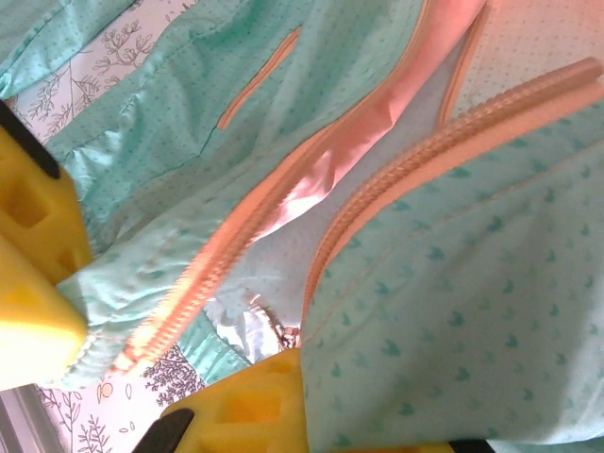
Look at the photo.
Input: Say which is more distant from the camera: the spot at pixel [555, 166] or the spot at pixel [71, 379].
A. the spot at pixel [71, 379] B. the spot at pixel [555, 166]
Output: A. the spot at pixel [71, 379]
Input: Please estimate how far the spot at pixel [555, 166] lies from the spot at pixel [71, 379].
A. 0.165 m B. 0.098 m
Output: B. 0.098 m
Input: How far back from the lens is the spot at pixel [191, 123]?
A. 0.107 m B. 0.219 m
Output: B. 0.219 m
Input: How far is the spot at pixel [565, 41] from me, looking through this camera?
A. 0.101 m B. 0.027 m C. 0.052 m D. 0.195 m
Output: D. 0.195 m
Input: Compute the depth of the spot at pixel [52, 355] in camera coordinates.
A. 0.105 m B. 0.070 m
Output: B. 0.070 m
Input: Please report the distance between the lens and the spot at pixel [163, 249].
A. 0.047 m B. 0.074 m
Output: B. 0.074 m
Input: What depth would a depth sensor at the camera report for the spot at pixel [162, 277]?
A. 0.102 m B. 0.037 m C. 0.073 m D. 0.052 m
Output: C. 0.073 m
